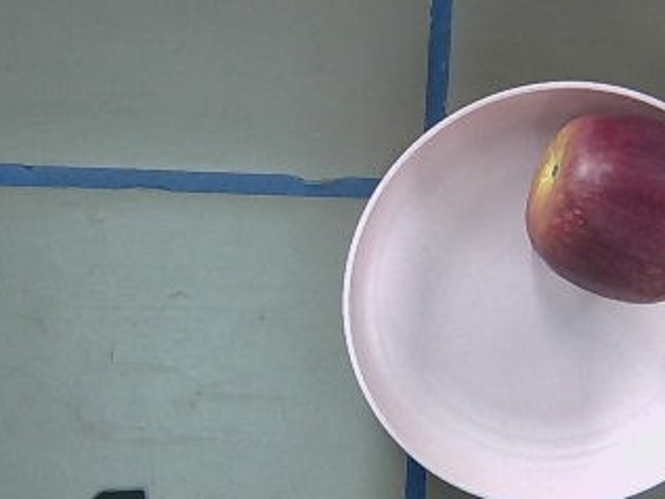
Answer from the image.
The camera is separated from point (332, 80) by 45.3 cm.
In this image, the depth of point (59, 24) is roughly 45.4 cm.
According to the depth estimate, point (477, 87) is 45.1 cm from the camera.
